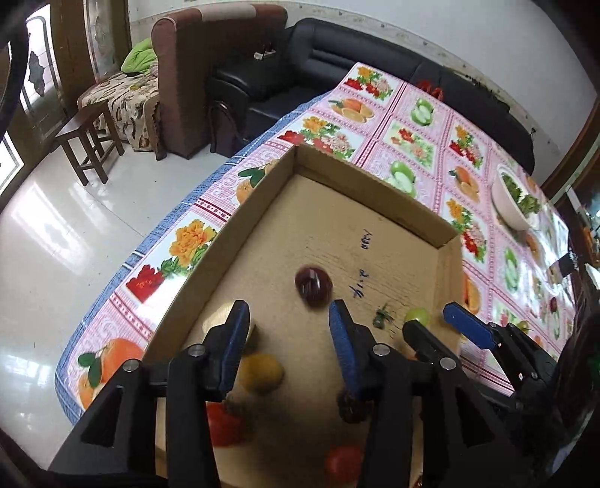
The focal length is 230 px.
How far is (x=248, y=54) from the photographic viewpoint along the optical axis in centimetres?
102.7

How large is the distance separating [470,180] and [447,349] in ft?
1.232

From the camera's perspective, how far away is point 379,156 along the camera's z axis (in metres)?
0.294

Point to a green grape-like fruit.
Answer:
(418,315)

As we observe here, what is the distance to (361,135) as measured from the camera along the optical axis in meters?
0.310

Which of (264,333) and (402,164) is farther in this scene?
(402,164)

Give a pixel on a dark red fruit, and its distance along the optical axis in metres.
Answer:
[313, 286], 0.159 metres

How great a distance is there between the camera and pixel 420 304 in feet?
0.630

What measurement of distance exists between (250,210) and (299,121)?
203mm

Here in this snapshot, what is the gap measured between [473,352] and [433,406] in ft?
0.684

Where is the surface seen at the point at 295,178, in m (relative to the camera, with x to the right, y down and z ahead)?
(0.007, -0.072, 0.241)

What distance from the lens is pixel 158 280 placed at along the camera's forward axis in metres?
0.167

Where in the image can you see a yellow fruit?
[261,372]

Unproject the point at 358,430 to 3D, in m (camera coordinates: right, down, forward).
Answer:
(0.053, 0.140, 0.129)

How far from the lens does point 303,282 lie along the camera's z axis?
0.162 metres

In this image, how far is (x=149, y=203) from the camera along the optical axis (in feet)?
3.700

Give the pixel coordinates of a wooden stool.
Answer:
[88,139]

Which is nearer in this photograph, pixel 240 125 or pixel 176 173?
pixel 240 125

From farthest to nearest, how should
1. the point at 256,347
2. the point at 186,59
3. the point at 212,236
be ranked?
the point at 186,59 > the point at 212,236 > the point at 256,347

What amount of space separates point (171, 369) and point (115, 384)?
0.077 feet

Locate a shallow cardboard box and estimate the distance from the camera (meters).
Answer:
(375, 188), 0.217 meters

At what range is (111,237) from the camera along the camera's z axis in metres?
0.995

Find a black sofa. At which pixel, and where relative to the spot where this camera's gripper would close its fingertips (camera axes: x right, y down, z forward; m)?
(338, 53), offset (0.295, -1.187, 0.871)
